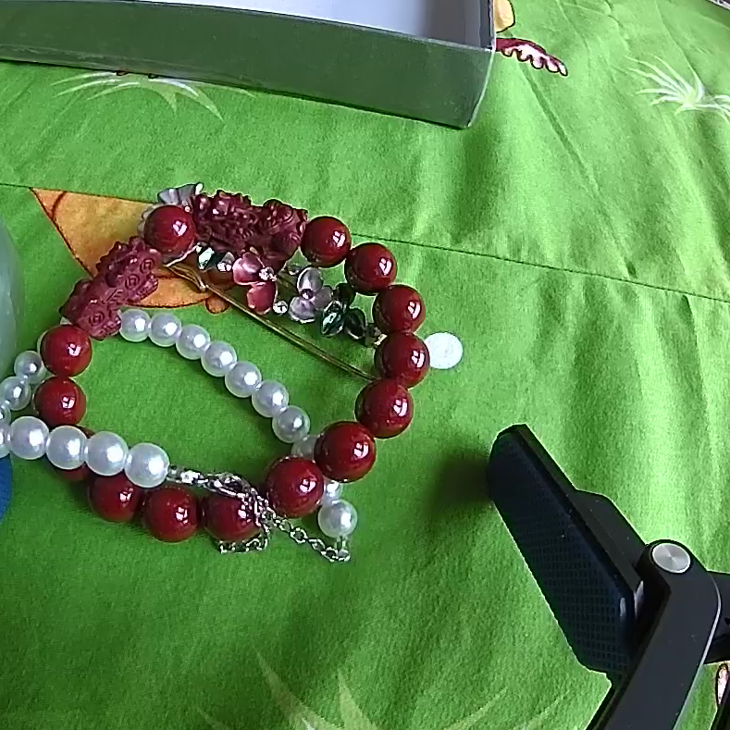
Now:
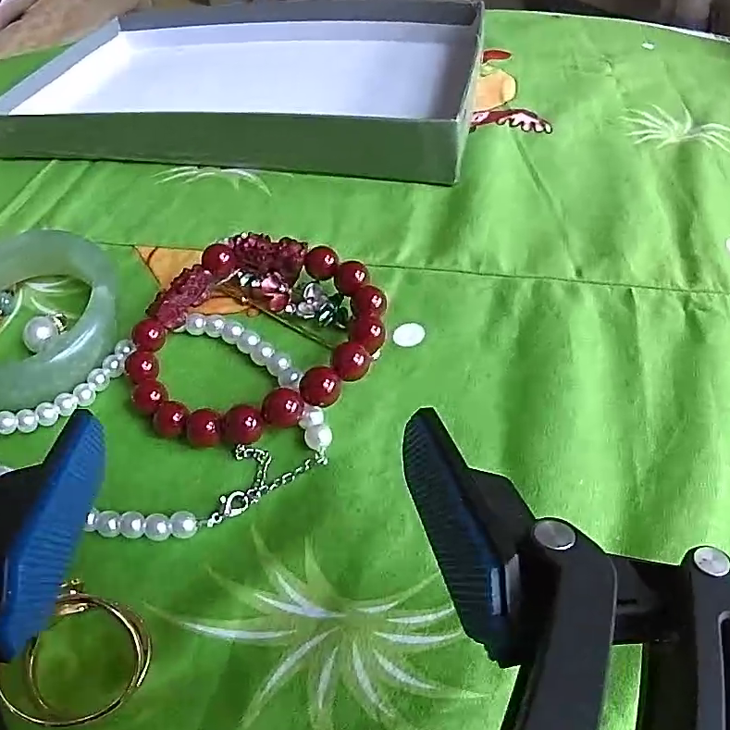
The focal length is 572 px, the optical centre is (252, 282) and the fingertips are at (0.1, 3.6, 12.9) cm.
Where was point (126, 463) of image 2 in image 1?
[51, 549]
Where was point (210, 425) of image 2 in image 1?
[181, 511]
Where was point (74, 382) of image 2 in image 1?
out of view
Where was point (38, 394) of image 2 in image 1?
out of view
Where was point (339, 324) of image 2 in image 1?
[352, 334]
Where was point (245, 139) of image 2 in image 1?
[183, 40]
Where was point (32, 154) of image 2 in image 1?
out of view
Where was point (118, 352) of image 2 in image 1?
[21, 371]
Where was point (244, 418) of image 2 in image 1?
[236, 505]
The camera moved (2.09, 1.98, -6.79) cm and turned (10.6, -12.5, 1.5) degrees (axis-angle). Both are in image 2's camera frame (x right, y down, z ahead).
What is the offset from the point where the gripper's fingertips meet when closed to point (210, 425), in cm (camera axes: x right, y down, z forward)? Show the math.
Match in image 1: (181, 511)
Lens distortion: large, but it mostly cancels out here
Without the rotation = (181, 511) rotated by (-10.6, 12.5, -1.5) degrees = (314, 645)
Disparity in y = 645 − 425 = 220 px
Pixels from centre = 645 − 282 = 363 px
Depth = (focal length × move down − pixels from centre × move ahead) ÷ disparity = (572 × 1.98 − 363 × (-6.79)) ÷ 220 = (1132.56 − (-2464.77)) ÷ 220 = 3597.33 ÷ 220 = 16.4 cm
Right of the camera = (x − centre x) × depth ÷ focal length = (210 − 252) × 16.4 ÷ 572 = -1.2 cm
Down from the camera = (y − centre y) × depth ÷ focal length = (425 − 282) × 16.4 ÷ 572 = 4.1 cm
From the fingertips = (right, down, depth) − fingertips = (-1.2, 4.1, 16.4) − (0.1, 3.6, 12.9) = (-1.3, 0.5, 3.5) cm
If I closed now, would that point be between the fingertips? no
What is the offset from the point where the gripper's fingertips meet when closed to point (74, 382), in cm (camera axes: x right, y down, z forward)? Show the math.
Match in image 1: out of view, so can't triangulate
Estimated depth ≈ 18.1 cm
Right of the camera ≈ -5.9 cm
Down from the camera ≈ 3.3 cm
From the fingertips = (right, down, depth) − fingertips = (-5.9, 3.3, 18.1) − (0.1, 3.6, 12.9) = (-6.0, -0.3, 5.2) cm
If I closed now, would that point be between the fingertips? no
